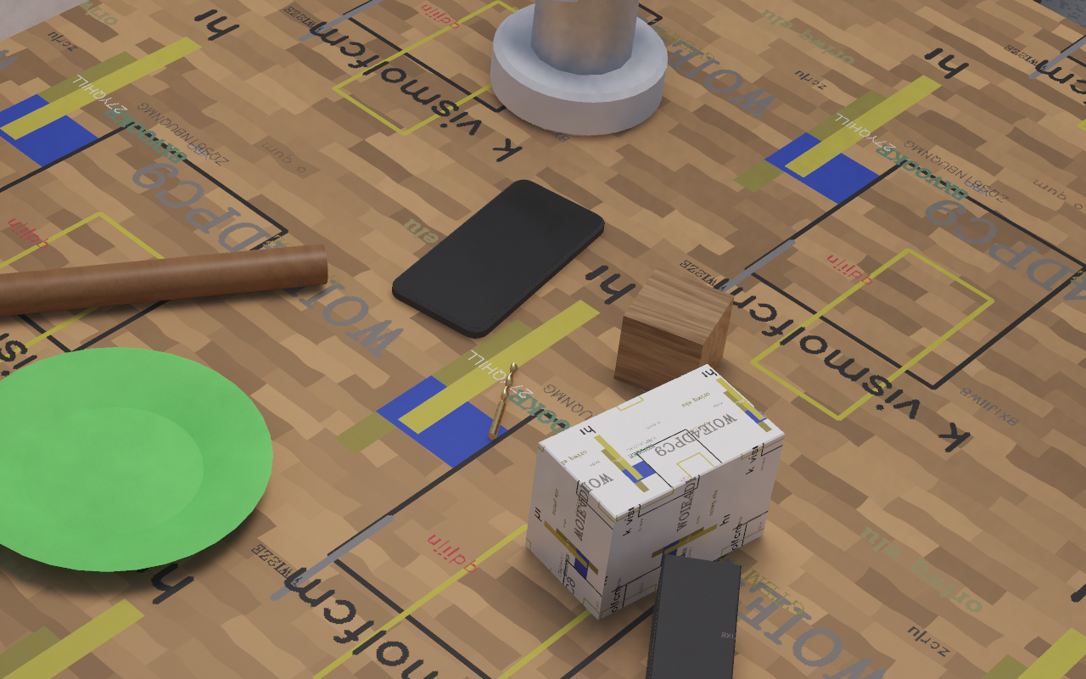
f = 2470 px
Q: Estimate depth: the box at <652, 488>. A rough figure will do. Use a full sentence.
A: The z-distance from the camera to the box at <652, 488> is 1.3 m.
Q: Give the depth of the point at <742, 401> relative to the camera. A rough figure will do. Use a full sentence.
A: Along the camera's viewing axis, the point at <742, 401> is 1.4 m out.
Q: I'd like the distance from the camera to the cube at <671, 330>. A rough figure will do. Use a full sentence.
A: The depth of the cube at <671, 330> is 1.4 m.
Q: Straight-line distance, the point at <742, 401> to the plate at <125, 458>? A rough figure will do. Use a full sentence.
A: From the point at <742, 401> to the plate at <125, 458> it is 0.3 m.
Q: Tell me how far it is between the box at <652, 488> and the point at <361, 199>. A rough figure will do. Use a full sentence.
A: The vector from the box at <652, 488> to the point at <361, 199> has a length of 0.4 m.
